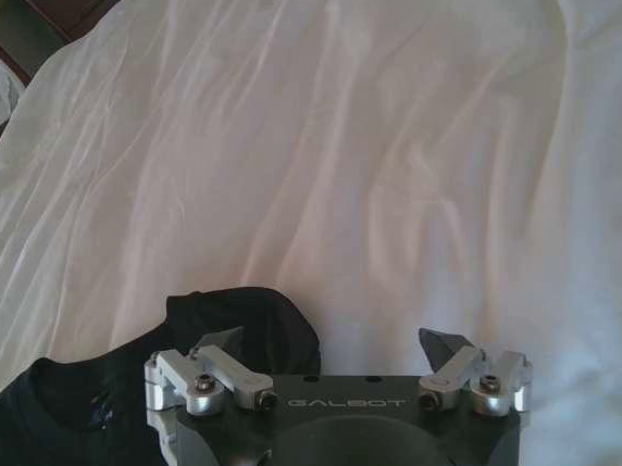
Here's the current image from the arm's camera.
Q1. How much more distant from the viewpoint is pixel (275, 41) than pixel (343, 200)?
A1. 187 millimetres behind.

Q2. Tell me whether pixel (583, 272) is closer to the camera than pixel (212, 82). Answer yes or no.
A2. Yes.

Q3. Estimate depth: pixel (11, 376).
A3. Looks like 422 millimetres.

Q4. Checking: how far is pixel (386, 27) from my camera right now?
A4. It's about 407 millimetres away.

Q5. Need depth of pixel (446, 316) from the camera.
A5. I'd say 234 millimetres.

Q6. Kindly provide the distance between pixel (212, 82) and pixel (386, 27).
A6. Around 248 millimetres.

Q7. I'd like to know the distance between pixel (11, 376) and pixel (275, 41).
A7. I'd say 464 millimetres.

